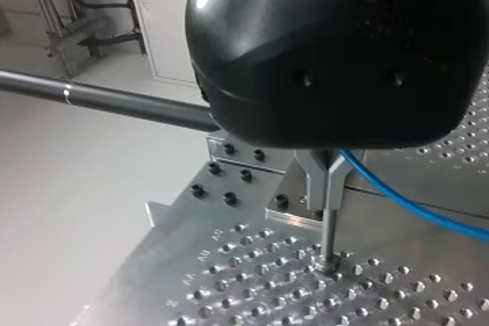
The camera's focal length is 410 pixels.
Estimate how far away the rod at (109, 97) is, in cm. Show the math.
Real size ≈ 2.9 cm
Endpoints: (107, 112), (111, 89)
Size in pixels = √((111 − 107)² + (112 − 89)²) = 23 px
Depth = focal length × real size ÷ size in pixels = 410 × 2.9 ÷ 23 = 51.7 cm
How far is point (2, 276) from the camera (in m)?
1.143
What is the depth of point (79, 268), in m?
1.166
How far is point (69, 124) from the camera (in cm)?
170.0
